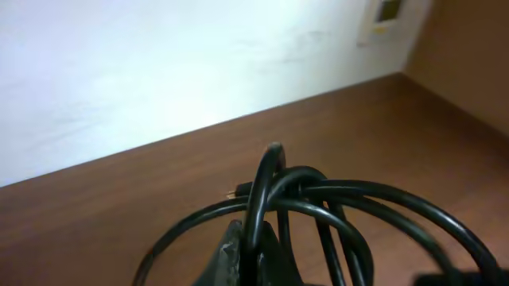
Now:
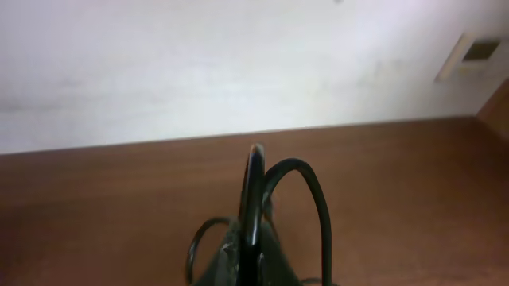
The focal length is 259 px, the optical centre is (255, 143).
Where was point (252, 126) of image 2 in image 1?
[190, 125]
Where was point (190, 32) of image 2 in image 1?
[89, 38]
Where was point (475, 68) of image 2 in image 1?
[389, 27]
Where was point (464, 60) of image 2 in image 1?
[377, 22]
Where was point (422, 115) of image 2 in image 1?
[354, 80]
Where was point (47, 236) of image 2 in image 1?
out of view
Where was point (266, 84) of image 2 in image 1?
[192, 79]
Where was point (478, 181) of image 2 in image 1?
[410, 131]
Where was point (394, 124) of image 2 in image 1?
[330, 94]
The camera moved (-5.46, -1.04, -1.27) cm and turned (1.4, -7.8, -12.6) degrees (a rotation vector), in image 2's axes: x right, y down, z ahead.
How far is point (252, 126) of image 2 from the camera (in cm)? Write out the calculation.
Same point in image 1: (190, 125)
Lens distortion: small
Without the rotation = (190, 125) rotated by (-1.4, 7.8, 12.6) degrees = (231, 122)
Disparity in x = 231 − 252 = -21 px
Pixels from centre = 231 − 255 = -24 px
Depth = (focal length × move right − pixels from centre × move ahead) / disparity = (259 × (-5.46) − (-24) × (-1.27)) / (-21) = (-1414.14 − 30.48) / (-21) = -1444.62 / (-21) = 68.8 cm
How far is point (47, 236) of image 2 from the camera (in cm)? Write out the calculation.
Same point in image 1: out of view, so can't triangulate
Depth ≈ 45.8 cm
